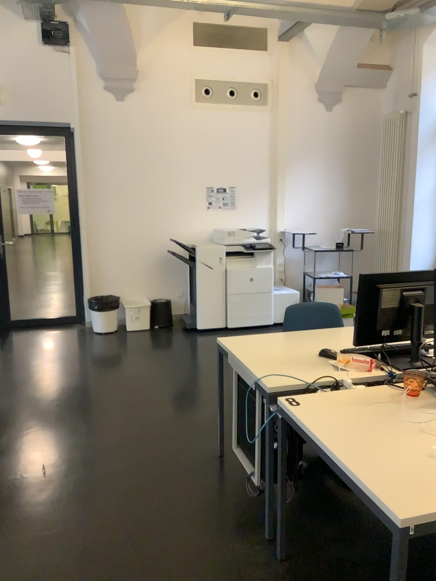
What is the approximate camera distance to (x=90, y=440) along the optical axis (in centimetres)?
311

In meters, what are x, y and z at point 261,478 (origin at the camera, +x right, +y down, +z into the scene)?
(0.21, 0.93, 2.33)

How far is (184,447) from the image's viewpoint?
3.02 m

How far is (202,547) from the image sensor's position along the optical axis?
2.16 meters

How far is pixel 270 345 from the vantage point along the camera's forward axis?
268cm

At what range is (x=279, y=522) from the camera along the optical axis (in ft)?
6.98

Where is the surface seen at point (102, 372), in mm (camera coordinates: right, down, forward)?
(-1021, 783, 4320)

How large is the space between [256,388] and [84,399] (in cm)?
198

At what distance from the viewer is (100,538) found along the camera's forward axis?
222cm

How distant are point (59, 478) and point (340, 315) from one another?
200 centimetres

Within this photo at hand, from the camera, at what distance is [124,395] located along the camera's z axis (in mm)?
3830

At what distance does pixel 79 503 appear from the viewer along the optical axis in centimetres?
246

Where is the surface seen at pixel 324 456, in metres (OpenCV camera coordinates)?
(0.35, 0.56, 1.58)

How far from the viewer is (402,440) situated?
1.61 meters

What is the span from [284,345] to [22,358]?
303 cm

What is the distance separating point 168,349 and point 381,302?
2999 mm

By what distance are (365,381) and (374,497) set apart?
843 millimetres

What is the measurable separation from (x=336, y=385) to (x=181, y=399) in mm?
1885
